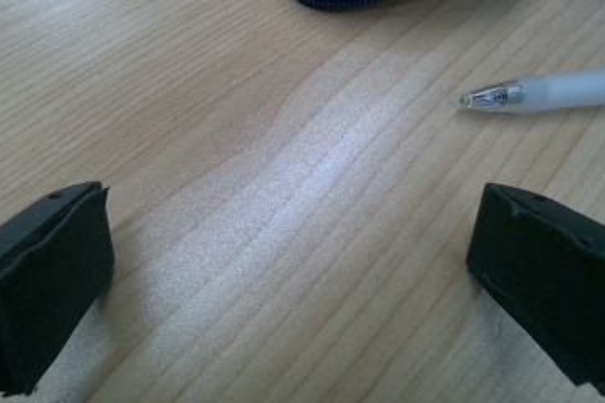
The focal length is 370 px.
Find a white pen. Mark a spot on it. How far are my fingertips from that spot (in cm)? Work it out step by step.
Where the fingertips would meet: pixel (298, 225), depth ≈ 11.4 cm
White pen: pixel (535, 93), depth ≈ 10.8 cm
Forward = object depth − fingertip depth = 10.8 − 11.4 = -0.6 cm
Right of the fingertips ≈ 7.1 cm
Down from the fingertips ≈ -4.0 cm
Total distance = √(forward² + right² + down²) = √((-0.6)² + 7.1² + (-4.0)²) = 8.2 cm
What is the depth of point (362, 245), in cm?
9.8
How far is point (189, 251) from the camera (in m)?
0.097
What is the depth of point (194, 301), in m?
0.092
